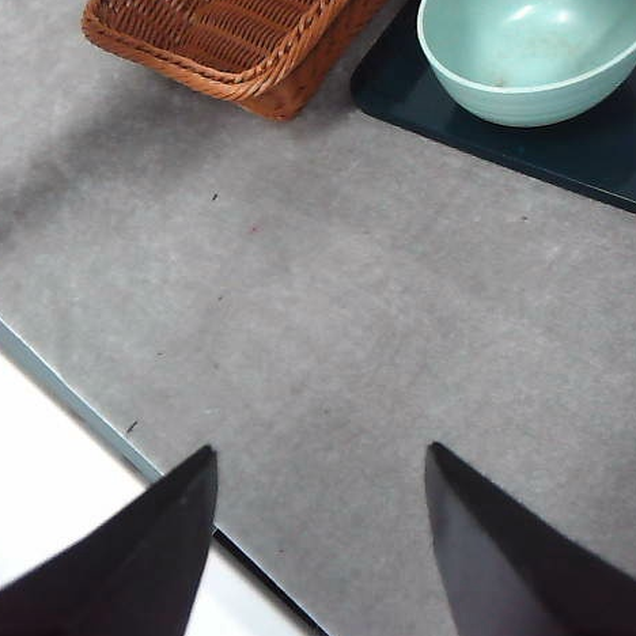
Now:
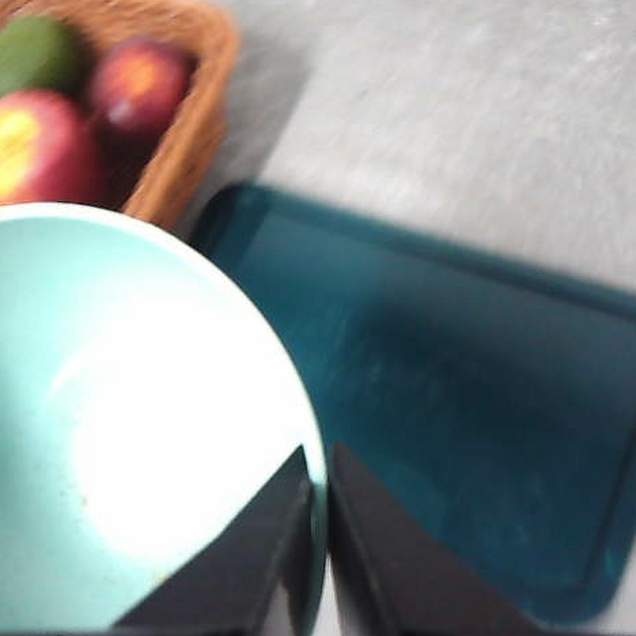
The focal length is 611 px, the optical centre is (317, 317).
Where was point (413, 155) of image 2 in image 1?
out of view
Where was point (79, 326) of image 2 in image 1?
out of view
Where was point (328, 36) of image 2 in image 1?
out of view
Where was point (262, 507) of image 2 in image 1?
on the gripper
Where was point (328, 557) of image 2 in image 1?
on the gripper
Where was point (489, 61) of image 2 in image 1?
out of view
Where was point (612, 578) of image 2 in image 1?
out of view
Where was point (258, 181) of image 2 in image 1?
out of view
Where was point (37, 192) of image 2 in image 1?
out of view
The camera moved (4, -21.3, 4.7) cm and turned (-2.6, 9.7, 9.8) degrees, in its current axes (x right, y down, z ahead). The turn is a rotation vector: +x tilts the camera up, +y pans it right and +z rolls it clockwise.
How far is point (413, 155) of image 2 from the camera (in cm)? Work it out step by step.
Same point in image 1: out of view, so can't triangulate
Estimated depth ≈ 35.5 cm
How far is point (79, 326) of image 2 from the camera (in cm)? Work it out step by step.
Same point in image 1: out of view, so can't triangulate
Estimated depth ≈ 16.6 cm
